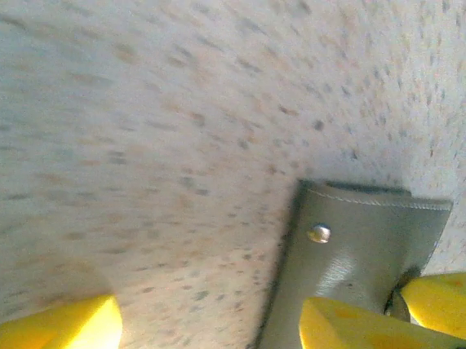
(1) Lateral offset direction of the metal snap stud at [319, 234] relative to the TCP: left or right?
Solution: Hmm, right.
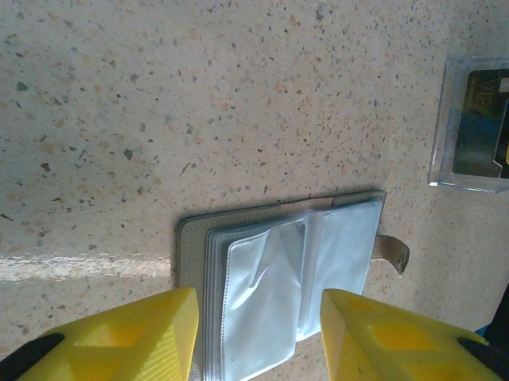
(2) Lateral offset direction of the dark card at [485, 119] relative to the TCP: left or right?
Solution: Hmm, right.
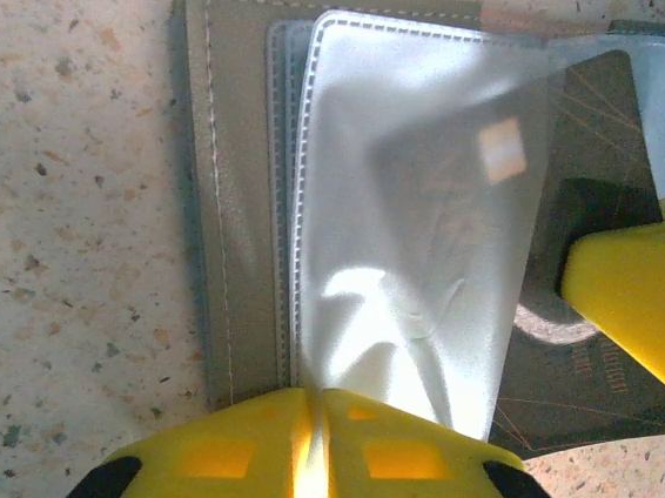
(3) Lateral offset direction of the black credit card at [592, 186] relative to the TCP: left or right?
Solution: Hmm, right.
